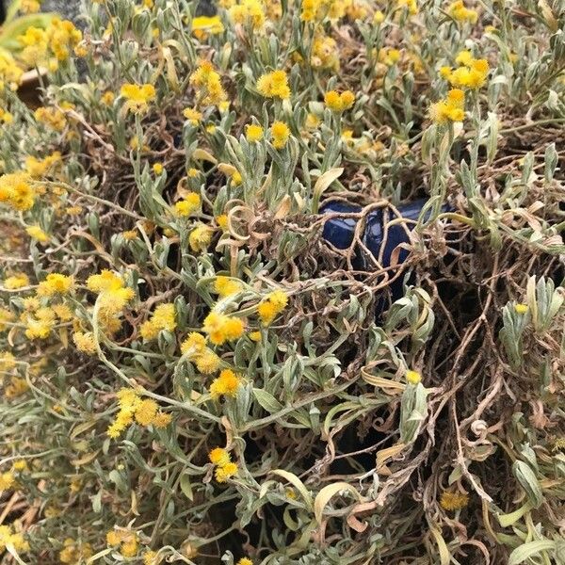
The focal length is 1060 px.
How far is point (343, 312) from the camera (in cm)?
63.7
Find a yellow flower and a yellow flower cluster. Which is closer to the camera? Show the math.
Yellow flower: at (208, 84), depth ≈ 70.3 cm
Yellow flower cluster: at (136, 413), depth ≈ 63.3 cm
Compare the depths: 63.3 < 70.3
Closer to the camera: yellow flower cluster
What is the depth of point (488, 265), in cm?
67.9
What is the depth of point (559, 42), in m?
0.708
